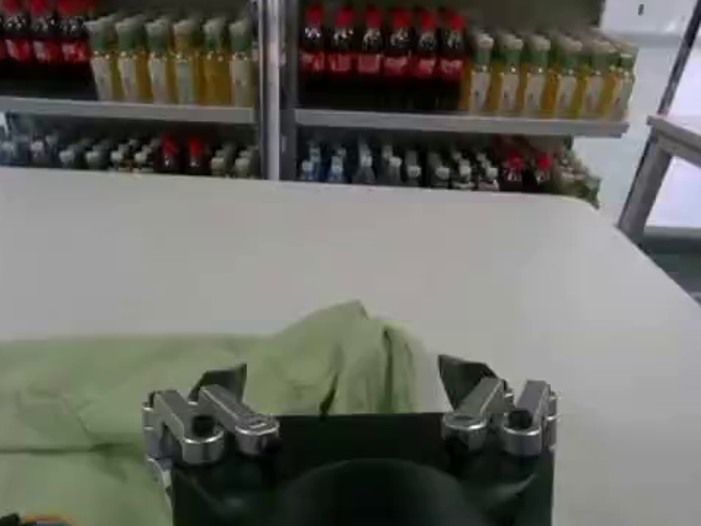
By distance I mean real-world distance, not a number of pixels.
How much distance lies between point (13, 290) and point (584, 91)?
1337mm

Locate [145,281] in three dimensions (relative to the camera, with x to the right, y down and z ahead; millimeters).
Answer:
(-180, 16, 418)

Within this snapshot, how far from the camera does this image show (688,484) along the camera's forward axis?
273 millimetres

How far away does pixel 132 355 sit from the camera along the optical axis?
32.6 centimetres

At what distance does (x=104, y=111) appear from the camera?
1251 millimetres

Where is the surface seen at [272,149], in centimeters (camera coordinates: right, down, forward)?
(-20.7, -29.7, 127.1)

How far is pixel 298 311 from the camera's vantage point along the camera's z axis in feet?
1.289

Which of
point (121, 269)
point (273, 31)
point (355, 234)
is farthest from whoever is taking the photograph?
point (273, 31)

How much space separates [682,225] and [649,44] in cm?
92.1

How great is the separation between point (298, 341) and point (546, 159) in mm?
1294

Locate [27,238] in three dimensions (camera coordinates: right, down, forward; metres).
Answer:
(-0.324, -0.024, 0.470)

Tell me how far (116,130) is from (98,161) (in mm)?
219

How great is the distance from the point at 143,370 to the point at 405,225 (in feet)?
1.070

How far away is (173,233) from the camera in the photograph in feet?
1.638

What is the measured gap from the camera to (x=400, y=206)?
23.34 inches

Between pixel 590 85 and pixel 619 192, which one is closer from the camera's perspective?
pixel 590 85

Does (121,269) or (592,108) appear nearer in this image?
(121,269)

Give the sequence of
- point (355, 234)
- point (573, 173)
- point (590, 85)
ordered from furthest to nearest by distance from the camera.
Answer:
1. point (573, 173)
2. point (590, 85)
3. point (355, 234)

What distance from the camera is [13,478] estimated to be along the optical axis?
0.786 ft

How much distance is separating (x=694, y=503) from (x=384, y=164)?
46.77 inches

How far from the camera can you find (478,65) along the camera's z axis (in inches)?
49.12

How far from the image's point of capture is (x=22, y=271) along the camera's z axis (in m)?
0.419

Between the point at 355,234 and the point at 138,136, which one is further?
the point at 138,136
